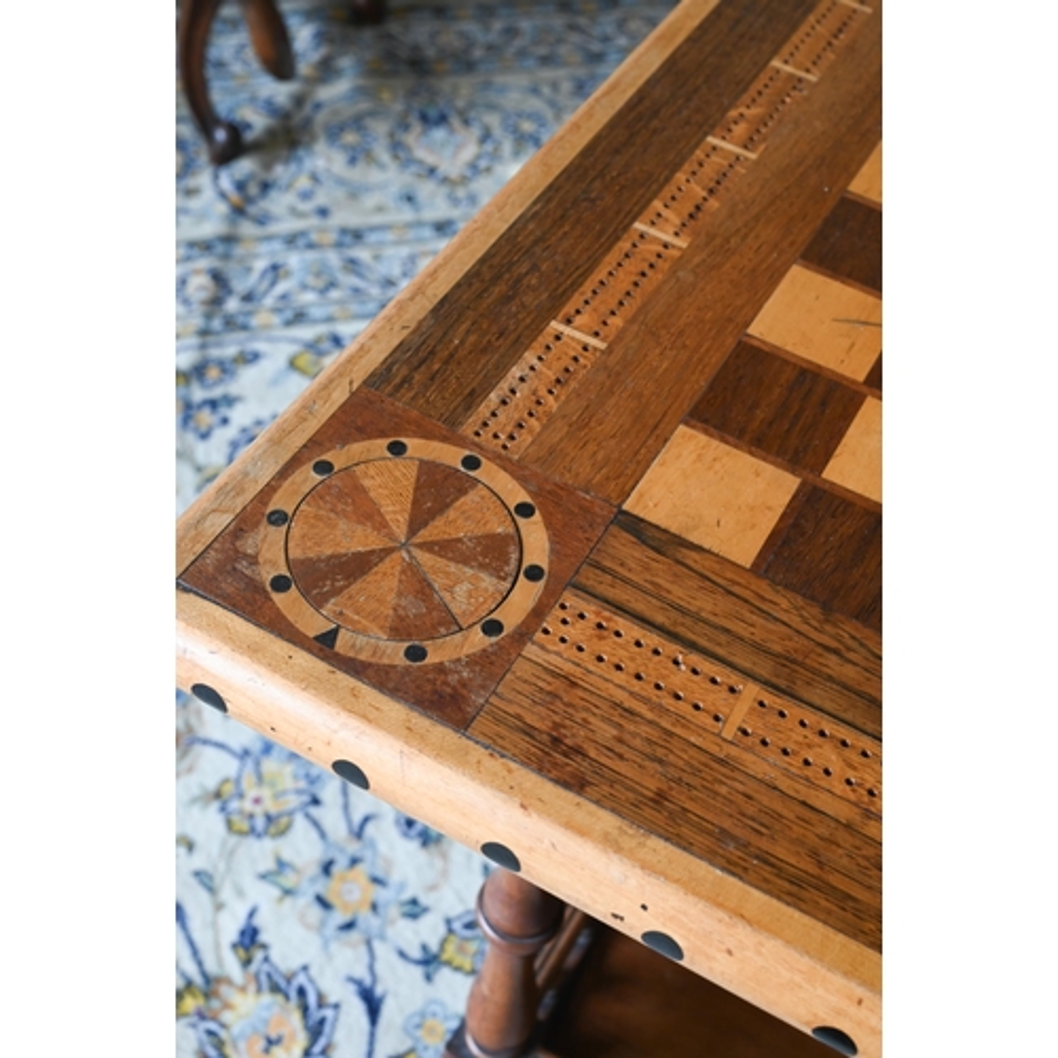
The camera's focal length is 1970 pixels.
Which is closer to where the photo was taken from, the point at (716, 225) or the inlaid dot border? It looks like the inlaid dot border is nearer.
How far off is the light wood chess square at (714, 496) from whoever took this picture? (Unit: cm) Roughly 69 centimeters.
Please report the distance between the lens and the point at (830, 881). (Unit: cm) Approximately 60 centimeters.
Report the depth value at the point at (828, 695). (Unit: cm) Estimated at 64 centimeters.
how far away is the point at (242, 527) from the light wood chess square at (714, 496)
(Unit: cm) It comes to 17 centimeters.
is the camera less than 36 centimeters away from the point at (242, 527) no
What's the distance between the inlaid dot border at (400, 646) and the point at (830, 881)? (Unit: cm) Just about 15 centimeters.
